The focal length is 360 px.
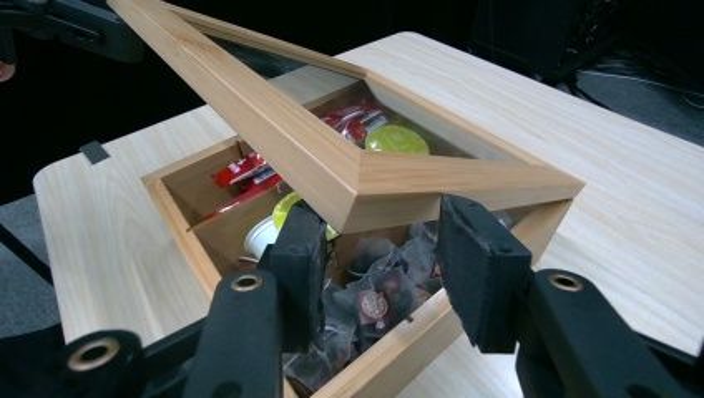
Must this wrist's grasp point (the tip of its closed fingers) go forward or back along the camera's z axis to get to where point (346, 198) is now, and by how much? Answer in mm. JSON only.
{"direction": "back", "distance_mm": 33}

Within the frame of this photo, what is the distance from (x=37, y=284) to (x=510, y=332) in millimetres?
1382

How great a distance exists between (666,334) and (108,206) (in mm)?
495

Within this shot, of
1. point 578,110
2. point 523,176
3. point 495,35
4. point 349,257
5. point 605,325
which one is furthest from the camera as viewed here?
point 495,35

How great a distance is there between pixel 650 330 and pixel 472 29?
1758 mm

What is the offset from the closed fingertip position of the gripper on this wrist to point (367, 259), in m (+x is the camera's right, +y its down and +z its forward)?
(0.003, 0.036, 0.141)

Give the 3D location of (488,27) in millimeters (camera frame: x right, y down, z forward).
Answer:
(637, -794, 1662)

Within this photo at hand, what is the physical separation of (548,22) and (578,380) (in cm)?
180.2

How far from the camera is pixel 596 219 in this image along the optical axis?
330mm

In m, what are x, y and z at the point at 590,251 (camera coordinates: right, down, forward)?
(0.204, 0.045, 0.306)

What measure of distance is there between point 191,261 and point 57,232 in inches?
8.75

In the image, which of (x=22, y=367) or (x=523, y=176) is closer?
(x=523, y=176)

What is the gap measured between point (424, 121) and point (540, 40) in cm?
158.2

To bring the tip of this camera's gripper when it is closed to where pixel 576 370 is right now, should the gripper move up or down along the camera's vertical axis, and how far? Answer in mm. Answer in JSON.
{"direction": "down", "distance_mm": 17}

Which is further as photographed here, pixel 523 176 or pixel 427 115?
pixel 427 115

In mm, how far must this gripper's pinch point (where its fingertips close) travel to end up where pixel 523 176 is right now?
102

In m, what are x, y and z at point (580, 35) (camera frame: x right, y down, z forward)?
(1.006, -0.717, 1.573)

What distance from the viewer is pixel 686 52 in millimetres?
1484

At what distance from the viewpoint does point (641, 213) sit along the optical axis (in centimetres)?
33.3

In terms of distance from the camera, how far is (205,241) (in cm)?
25.3

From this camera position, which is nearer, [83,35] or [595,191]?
[83,35]

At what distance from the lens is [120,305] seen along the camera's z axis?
0.289 m

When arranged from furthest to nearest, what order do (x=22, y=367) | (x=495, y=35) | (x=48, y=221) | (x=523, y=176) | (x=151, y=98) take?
(x=495, y=35), (x=151, y=98), (x=48, y=221), (x=22, y=367), (x=523, y=176)

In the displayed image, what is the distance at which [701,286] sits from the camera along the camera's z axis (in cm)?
28.0

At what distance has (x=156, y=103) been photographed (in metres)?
0.977

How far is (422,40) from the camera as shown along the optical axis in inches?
24.23

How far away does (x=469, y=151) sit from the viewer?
278 millimetres
